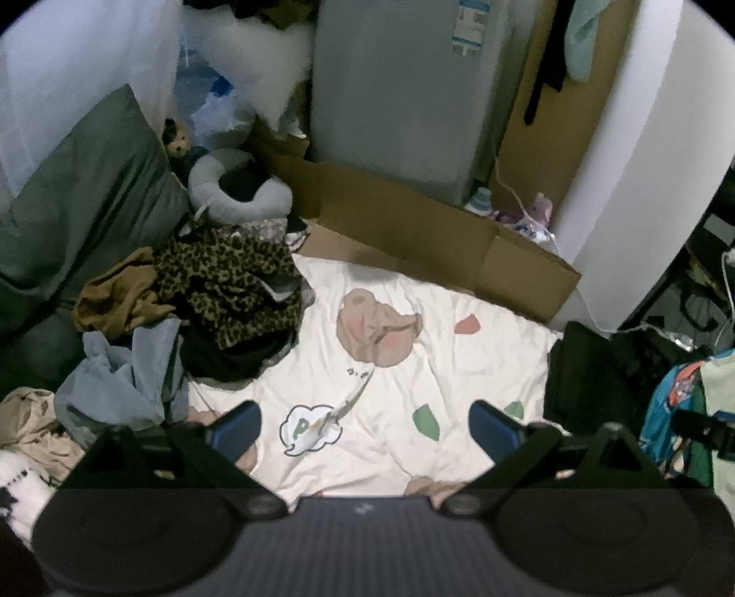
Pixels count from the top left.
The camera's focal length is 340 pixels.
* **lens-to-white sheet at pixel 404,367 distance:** 69.1 cm
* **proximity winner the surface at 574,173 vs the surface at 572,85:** the surface at 572,85
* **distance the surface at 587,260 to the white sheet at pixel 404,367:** 48.7 cm
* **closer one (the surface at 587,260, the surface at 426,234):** the surface at 587,260
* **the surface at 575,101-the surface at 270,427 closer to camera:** the surface at 270,427
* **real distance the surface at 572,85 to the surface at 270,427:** 105.8 cm
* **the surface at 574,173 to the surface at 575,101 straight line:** 22.4 cm
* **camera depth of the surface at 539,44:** 58.5 cm
